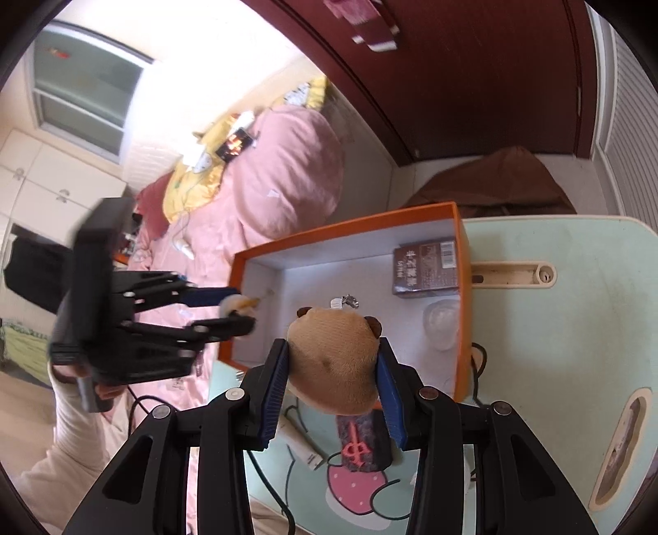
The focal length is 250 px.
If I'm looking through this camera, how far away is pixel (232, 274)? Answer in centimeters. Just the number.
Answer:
27.7
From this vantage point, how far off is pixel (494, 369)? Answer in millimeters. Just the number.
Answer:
151
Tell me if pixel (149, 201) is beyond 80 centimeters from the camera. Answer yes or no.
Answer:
yes
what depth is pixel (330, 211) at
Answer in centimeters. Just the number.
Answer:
61.2
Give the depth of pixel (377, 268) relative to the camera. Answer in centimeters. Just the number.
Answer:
23.6
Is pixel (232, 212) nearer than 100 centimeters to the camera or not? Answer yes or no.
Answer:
yes
